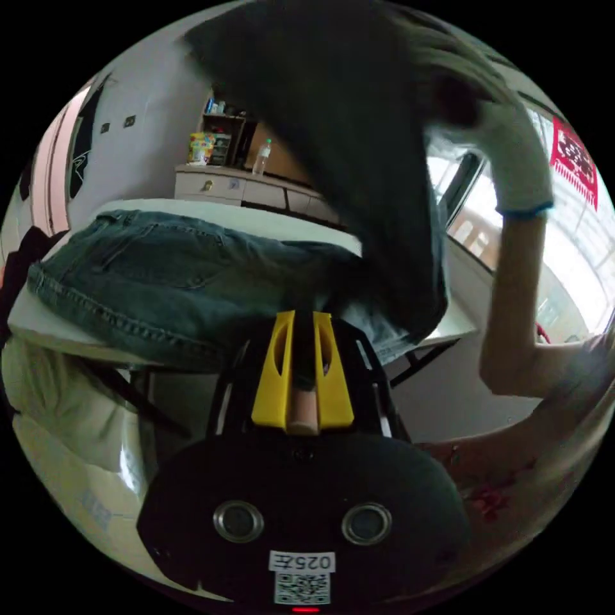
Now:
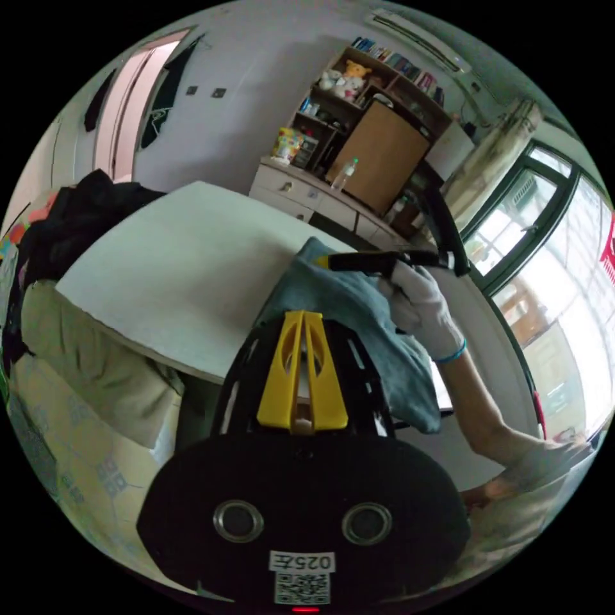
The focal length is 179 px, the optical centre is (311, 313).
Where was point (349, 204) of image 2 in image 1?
[274, 183]
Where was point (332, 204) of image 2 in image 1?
[256, 188]
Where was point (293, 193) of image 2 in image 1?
[215, 190]
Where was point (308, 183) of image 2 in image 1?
[228, 176]
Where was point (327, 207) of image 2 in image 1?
[252, 192]
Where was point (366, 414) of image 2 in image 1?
on the gripper
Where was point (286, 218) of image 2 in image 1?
[185, 202]
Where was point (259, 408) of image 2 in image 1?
on the gripper
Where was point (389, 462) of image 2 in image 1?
on the gripper
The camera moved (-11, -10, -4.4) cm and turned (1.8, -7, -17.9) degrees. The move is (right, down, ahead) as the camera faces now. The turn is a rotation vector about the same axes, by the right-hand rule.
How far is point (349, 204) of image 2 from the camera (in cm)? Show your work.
Match in image 1: (274, 183)
Lens distortion: too large to triangulate
Depth ≈ 100.2 cm
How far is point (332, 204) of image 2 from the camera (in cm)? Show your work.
Match in image 1: (256, 188)
Lens distortion: too large to triangulate
Depth ≈ 100.5 cm
